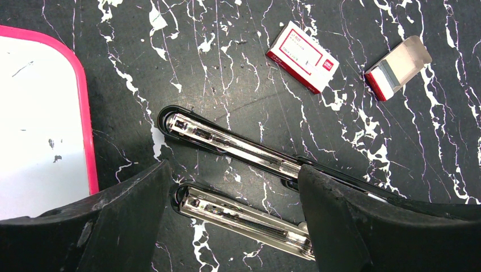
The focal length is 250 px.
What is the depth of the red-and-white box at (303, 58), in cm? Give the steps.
True size ~ 6.9 cm
Edges: (277, 37), (330, 79)
Apparent size = sqrt((330 - 277)**2 + (79 - 37)**2) = 68 px
Depth = focal length * true size / apparent size = 250 * 6.9 / 68 = 25.4 cm
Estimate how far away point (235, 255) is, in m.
0.246
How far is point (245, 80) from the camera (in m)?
0.242
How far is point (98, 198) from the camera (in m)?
0.089
